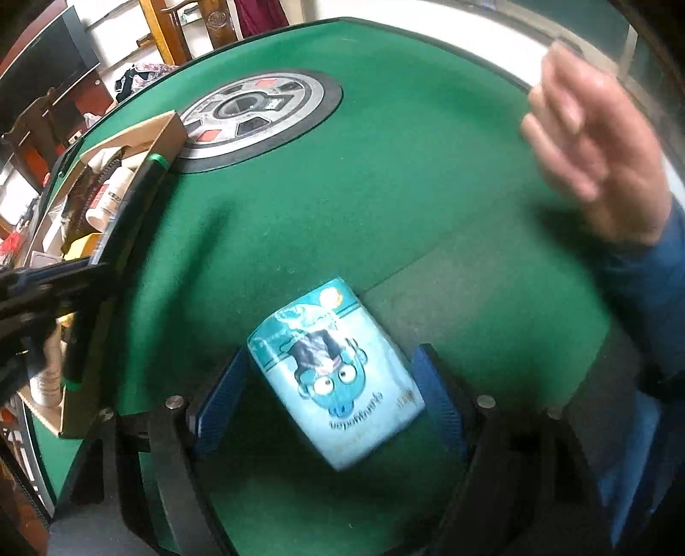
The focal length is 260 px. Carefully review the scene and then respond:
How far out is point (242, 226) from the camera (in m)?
0.163

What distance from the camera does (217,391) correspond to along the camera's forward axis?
0.263ft

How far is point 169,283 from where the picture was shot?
5.98 inches

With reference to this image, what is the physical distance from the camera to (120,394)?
0.400 feet

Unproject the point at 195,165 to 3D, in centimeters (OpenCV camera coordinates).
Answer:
(-12.0, -10.4, 19.9)

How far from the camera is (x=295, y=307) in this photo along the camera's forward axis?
115 mm

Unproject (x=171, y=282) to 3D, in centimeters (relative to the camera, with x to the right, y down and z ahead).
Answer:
(-10.4, 0.1, 15.2)

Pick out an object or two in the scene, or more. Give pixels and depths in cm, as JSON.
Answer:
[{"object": "green felt counter", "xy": [385, 193], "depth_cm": 16.4}]

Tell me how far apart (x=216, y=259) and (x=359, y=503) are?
16.1cm

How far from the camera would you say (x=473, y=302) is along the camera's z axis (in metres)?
0.129

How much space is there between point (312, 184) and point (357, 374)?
0.127 metres

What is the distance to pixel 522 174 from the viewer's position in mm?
165

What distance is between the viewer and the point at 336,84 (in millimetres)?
239

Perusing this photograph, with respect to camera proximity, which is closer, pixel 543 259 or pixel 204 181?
pixel 543 259

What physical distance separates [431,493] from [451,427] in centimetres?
6.3

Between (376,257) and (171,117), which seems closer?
(376,257)

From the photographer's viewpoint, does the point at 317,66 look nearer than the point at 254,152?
No

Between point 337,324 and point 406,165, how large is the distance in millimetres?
131
